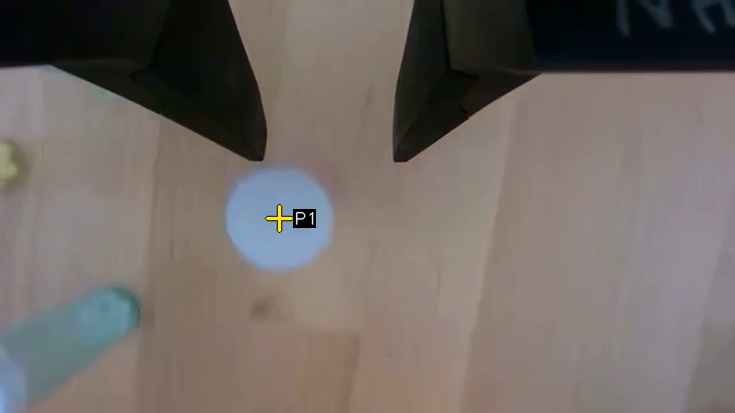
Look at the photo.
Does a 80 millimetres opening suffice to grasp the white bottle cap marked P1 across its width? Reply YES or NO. YES.
